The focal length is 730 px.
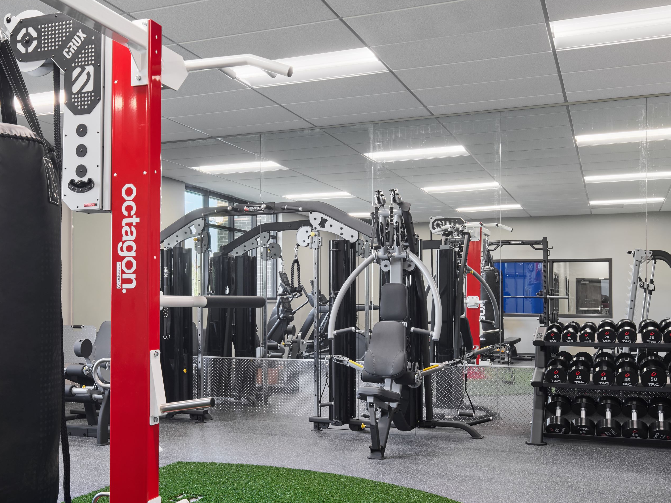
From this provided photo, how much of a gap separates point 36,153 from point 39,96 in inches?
189

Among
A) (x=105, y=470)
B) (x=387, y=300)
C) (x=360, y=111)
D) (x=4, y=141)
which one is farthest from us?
(x=360, y=111)

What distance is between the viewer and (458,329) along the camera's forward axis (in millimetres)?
6506

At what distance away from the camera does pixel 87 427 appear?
577cm

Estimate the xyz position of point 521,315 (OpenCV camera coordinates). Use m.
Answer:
(1.85, 0.64, 7.45)

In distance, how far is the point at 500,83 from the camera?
603 centimetres

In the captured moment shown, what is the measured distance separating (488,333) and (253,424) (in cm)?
256

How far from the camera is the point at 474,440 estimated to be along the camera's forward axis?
5.76 meters

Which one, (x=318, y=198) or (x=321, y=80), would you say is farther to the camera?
(x=318, y=198)

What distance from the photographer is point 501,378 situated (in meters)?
6.54

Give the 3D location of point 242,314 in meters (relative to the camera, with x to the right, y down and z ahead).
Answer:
(-0.95, 0.64, 7.37)

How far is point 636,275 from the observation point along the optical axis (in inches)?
266

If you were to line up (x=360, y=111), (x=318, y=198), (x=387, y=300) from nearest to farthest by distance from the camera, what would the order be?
(x=387, y=300)
(x=360, y=111)
(x=318, y=198)

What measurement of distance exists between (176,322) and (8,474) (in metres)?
4.87

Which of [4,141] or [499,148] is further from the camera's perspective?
[499,148]

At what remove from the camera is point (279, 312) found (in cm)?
829

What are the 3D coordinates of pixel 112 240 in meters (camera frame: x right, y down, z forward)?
(-0.83, -0.04, 2.65)

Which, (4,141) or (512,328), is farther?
(512,328)

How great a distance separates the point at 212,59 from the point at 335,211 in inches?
126

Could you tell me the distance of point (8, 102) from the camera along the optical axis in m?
1.85

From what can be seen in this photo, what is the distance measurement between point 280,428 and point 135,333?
3.82 metres

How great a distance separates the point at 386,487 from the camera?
4.23 m

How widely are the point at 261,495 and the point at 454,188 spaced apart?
4578 millimetres
